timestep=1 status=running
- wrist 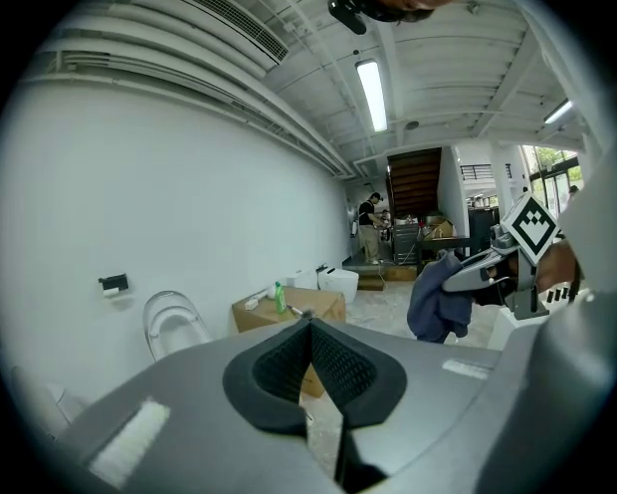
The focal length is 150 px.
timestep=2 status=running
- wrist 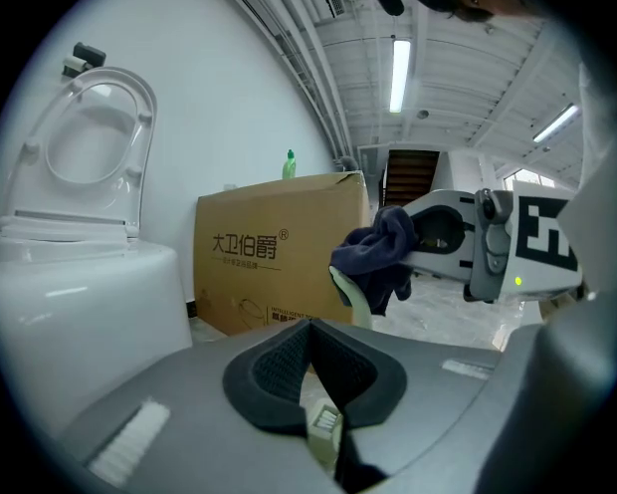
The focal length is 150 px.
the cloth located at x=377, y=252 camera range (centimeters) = 14
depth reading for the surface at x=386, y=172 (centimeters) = 340
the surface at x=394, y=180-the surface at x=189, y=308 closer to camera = surface at x=189, y=308
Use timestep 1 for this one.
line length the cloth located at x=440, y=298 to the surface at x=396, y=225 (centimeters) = 305
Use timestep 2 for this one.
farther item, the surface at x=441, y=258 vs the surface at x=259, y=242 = surface at x=259, y=242
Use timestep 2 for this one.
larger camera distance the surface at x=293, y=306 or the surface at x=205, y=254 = surface at x=205, y=254
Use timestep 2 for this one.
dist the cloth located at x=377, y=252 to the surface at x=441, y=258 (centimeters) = 6
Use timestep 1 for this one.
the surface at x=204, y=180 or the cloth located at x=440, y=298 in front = cloth located at x=440, y=298
